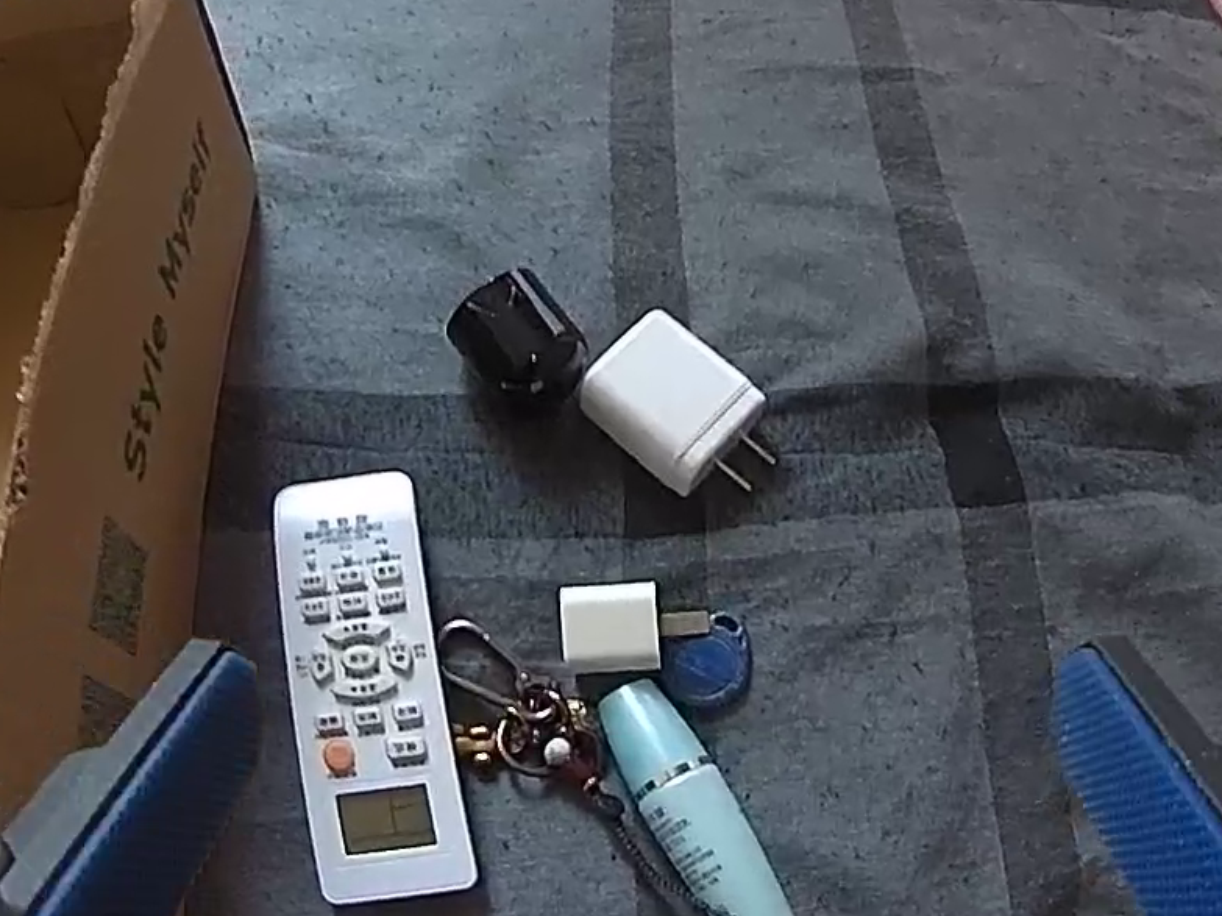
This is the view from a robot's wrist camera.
Q: If the blue key fob drifted to the left in the image and the white remote didn't move, would the two get closer horizontally? Answer in JSON.
A: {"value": "yes"}
Q: If I tell a helper to swap the white charger with the white remote, in which direction would they carry the white remote across the image, left or right? Answer in JSON.
A: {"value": "right"}
Q: Drag the open cardboard box at pixel (x=120, y=379) horizontally toward the nearest side edge of the frame. Which of its sides is at the back, left or right? Answer in JSON.
A: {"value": "right"}
Q: If this photo were rotated 180 degrees, which side of the black plug would the blue key fob be on: right or left? Answer in JSON.
A: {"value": "left"}
